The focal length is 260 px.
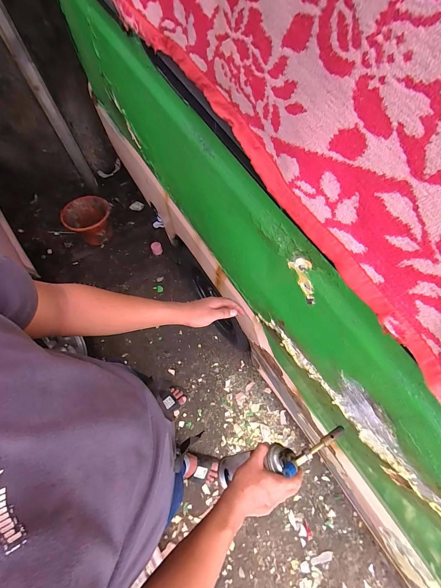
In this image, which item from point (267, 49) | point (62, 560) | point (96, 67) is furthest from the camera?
point (96, 67)

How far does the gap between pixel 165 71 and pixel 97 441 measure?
0.534m

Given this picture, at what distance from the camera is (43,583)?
0.157 metres

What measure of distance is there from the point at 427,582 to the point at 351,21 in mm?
1052

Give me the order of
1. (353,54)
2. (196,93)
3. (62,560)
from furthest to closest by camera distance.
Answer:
(196,93), (353,54), (62,560)

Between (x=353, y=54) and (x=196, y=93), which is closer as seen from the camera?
(x=353, y=54)

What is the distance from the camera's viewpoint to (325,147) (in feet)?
0.841

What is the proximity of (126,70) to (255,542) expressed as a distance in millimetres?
1629

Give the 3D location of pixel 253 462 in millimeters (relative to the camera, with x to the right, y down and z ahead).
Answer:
(60, 305, 462)

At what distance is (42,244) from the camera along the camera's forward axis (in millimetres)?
1512

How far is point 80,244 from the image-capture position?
60.90 inches

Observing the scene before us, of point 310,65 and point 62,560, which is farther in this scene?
point 310,65

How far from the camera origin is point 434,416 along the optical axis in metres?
0.320

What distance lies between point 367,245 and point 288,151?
0.138 m

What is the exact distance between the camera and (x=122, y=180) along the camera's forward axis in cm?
162.9

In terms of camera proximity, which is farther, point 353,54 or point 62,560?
point 353,54

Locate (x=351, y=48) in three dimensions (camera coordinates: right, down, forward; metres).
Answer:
(0.105, -0.198, 0.206)

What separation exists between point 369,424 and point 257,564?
103.4 cm

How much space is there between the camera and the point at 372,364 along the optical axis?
365 millimetres

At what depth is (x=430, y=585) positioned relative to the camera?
598 mm

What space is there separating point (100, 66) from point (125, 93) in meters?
0.110

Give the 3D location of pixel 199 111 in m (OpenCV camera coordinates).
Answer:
(-0.032, -0.280, 0.393)

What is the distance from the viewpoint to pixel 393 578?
3.262ft
